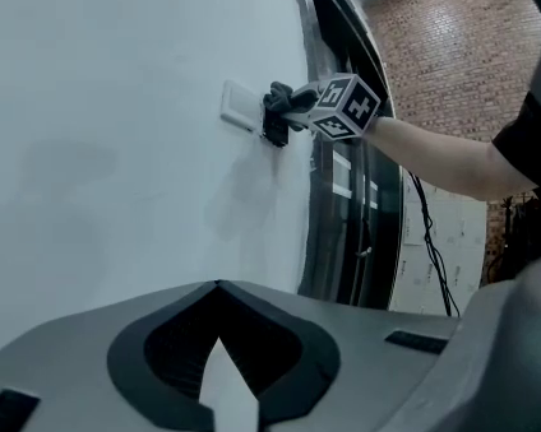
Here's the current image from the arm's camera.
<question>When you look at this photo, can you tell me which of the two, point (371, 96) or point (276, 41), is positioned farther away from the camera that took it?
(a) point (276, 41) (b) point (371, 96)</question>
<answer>(a) point (276, 41)</answer>
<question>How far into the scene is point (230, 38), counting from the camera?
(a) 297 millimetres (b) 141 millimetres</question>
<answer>(a) 297 millimetres</answer>
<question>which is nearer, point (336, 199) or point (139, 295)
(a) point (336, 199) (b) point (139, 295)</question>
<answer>(b) point (139, 295)</answer>
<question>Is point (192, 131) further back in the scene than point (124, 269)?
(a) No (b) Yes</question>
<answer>(b) Yes</answer>
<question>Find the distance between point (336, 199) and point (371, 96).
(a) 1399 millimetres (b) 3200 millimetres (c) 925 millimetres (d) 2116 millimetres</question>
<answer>(c) 925 millimetres</answer>
